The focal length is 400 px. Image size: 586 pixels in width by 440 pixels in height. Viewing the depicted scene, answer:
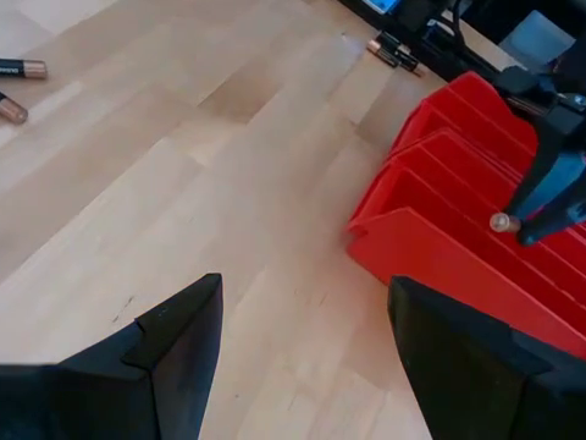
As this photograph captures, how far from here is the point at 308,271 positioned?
347 millimetres

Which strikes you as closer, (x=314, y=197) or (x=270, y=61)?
(x=314, y=197)

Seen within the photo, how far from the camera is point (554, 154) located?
28.5cm

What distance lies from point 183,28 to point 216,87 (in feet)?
0.275

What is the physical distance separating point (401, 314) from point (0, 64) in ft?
1.207

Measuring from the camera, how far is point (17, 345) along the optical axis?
236mm

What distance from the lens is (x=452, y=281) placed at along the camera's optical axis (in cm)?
31.9

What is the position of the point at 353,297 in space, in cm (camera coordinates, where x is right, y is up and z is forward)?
(5.3, -6.8, 35.4)

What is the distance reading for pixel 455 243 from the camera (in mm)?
287

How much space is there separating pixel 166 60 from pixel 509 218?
33.8cm

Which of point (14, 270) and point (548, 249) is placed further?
point (548, 249)

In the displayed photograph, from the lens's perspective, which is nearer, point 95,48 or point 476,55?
point 95,48

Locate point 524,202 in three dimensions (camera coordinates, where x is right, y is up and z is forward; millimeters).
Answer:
(162, 12, 292)

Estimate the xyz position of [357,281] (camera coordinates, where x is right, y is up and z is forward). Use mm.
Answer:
(57, -56, 363)

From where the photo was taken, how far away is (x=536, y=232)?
288mm

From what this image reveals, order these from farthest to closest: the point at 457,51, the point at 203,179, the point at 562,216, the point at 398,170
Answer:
the point at 457,51, the point at 398,170, the point at 203,179, the point at 562,216

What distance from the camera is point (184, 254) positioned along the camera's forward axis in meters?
0.309

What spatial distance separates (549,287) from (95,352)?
432 millimetres

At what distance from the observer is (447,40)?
57.9 cm

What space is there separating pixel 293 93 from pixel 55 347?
337mm

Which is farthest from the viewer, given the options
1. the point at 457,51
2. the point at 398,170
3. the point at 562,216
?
the point at 457,51

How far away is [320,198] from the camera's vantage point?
39.0cm

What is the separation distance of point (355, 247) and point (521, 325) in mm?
138
